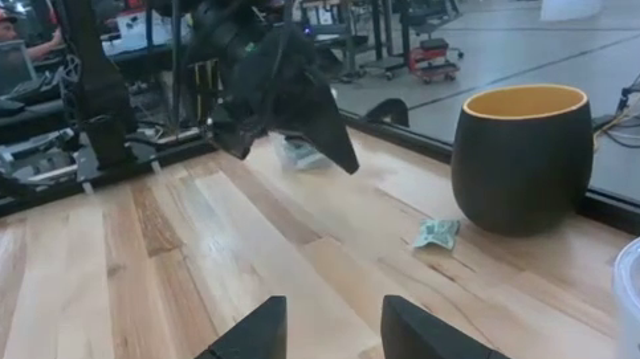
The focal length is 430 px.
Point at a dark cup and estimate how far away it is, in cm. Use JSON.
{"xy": [524, 138], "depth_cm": 30.7}
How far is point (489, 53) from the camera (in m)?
4.111
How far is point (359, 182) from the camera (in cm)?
51.9
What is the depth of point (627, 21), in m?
4.116
